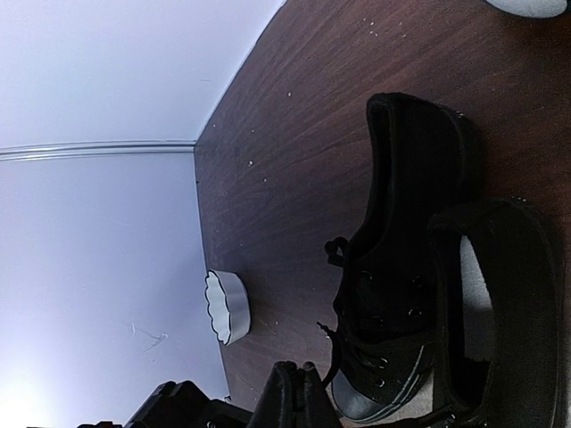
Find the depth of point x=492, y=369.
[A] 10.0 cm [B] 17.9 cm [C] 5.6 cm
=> [A]
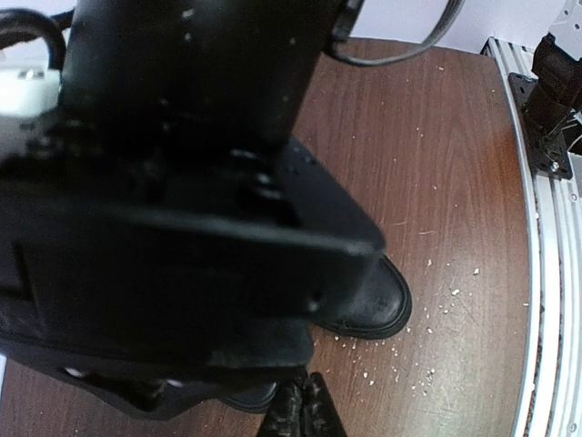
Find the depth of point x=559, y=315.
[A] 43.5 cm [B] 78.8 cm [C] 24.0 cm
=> [C]
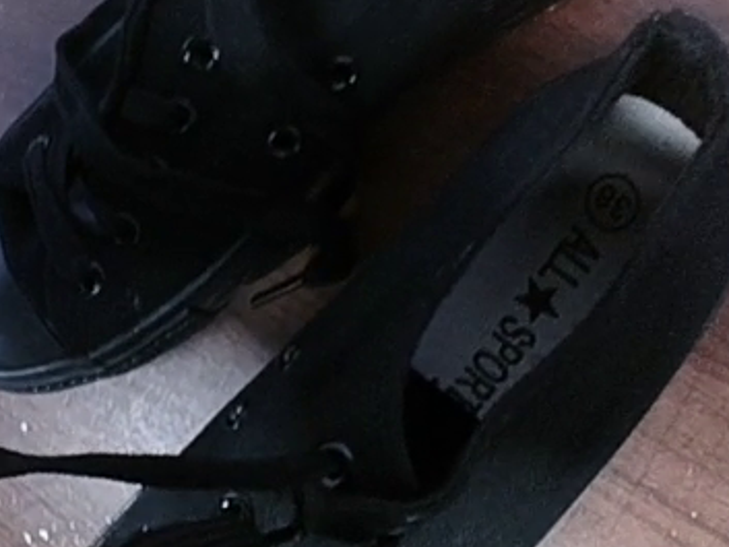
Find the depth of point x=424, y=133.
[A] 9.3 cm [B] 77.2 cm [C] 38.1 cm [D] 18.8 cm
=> [D]
